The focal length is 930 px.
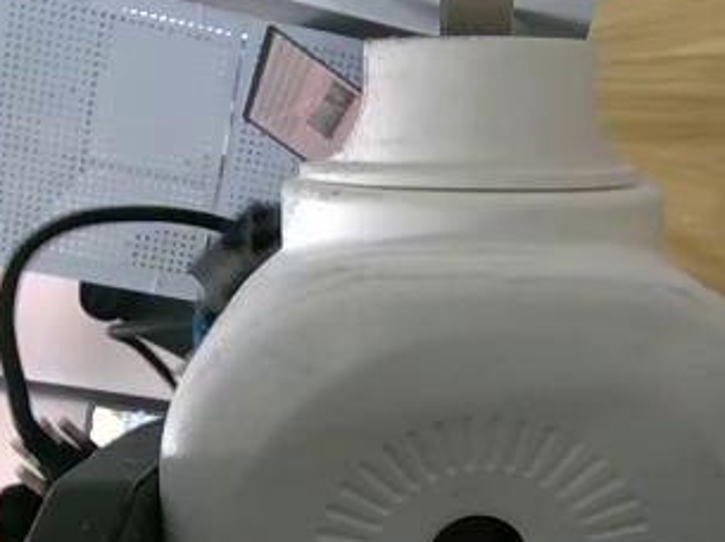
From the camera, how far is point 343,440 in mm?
74

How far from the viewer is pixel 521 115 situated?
0.079 meters

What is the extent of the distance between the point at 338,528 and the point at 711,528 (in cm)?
3.1

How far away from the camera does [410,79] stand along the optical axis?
80 millimetres

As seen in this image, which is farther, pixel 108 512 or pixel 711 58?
pixel 711 58

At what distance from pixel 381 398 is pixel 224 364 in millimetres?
13

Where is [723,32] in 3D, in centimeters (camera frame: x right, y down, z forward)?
(22.2, -14.6, 57.2)

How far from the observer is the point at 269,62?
1.173m

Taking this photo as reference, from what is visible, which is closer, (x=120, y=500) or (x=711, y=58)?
(x=120, y=500)

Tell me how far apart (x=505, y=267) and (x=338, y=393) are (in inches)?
0.66

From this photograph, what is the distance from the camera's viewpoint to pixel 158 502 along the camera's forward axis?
0.079 meters

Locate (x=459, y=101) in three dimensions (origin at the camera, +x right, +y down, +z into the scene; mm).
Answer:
(8, -14, 79)

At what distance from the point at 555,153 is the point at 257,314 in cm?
2.9

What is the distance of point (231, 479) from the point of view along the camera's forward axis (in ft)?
0.243

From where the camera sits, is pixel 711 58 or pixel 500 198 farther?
pixel 711 58

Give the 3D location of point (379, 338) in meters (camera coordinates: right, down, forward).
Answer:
(0.001, 0.005, 0.073)

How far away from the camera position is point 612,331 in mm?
72

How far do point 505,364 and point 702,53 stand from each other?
57.6 cm

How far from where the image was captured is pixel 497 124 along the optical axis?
0.259 ft

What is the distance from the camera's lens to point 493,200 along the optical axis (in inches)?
3.03

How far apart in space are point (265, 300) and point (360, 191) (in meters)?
0.013
